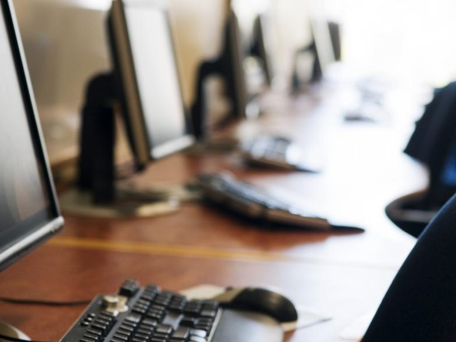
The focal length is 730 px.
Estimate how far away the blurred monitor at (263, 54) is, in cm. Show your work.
Edges: (257, 14), (268, 86)
True size ≈ 36.4 cm
Size in the image = √((268 - 257)² + (86 - 14)²) = 73 px
Depth = focal length · true size / size in the image = 730 · 36.4 / 73 = 364.0 cm
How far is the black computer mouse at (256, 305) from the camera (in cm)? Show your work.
Edges: (215, 297), (297, 320)
True size ≈ 12.9 cm
Size in the image = √((297 - 215)² + (320 - 297)²) = 85 px
Depth = focal length · true size / size in the image = 730 · 12.9 / 85 = 110.8 cm
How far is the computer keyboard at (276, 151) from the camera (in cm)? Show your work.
Edges: (243, 159), (317, 169)
True size ≈ 24.6 cm
Size in the image = √((317 - 243)² + (169 - 159)²) = 75 px
Depth = focal length · true size / size in the image = 730 · 24.6 / 75 = 239.4 cm
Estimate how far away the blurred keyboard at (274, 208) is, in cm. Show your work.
Edges: (202, 173), (348, 232)
True size ≈ 36.6 cm
Size in the image = √((348 - 202)² + (232 - 173)²) = 157 px
Depth = focal length · true size / size in the image = 730 · 36.6 / 157 = 170.2 cm
